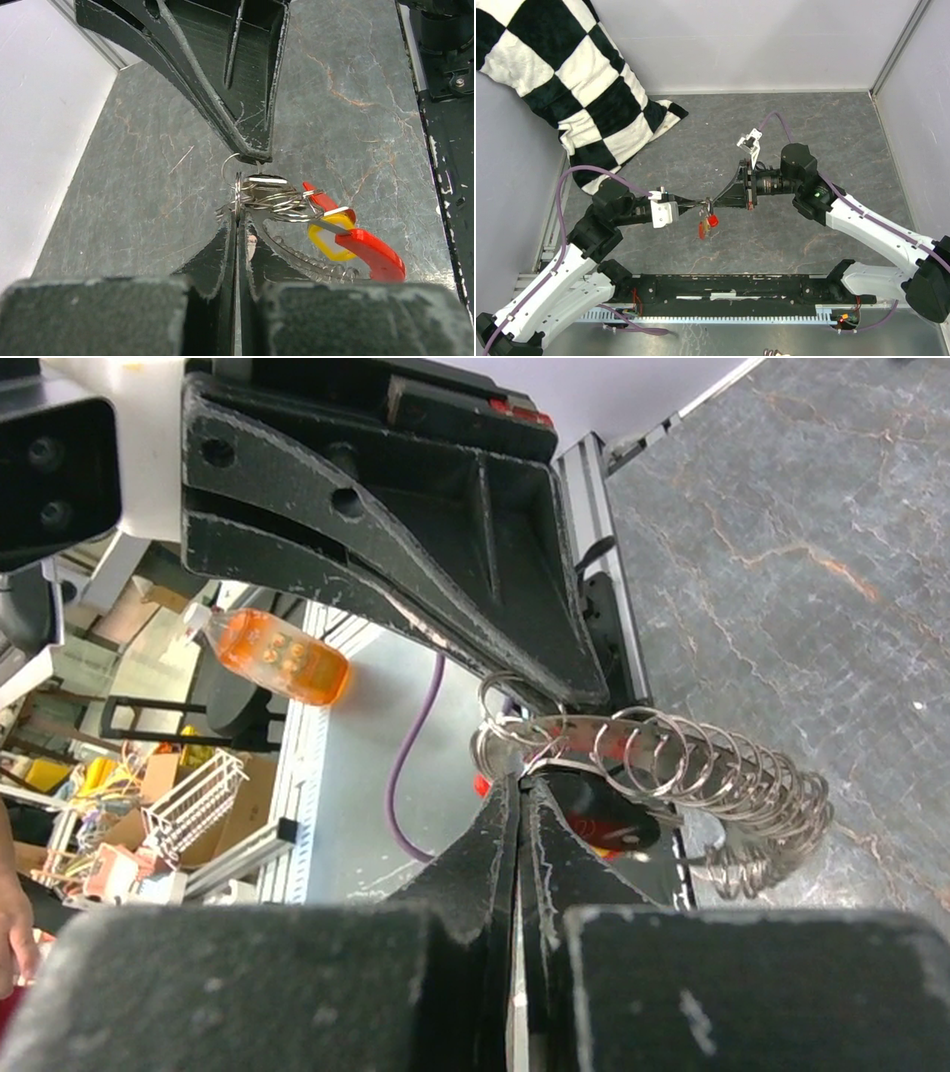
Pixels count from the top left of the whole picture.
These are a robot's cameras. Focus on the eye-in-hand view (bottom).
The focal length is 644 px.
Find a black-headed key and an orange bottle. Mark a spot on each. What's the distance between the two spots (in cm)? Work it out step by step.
Black-headed key: at (610, 812), depth ≈ 16.8 cm
Orange bottle: at (279, 656), depth ≈ 79.2 cm
Offset in the image plane ≈ 34.2 cm
Depth offset = 79.2 - 16.8 = 62.4 cm
Total distance = sqrt(offset in the image plane^2 + depth offset^2) = sqrt(34.2^2 + 62.4^2) = 71.2 cm
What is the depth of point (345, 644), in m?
0.921
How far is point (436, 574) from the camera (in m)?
0.162
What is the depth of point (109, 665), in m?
4.240
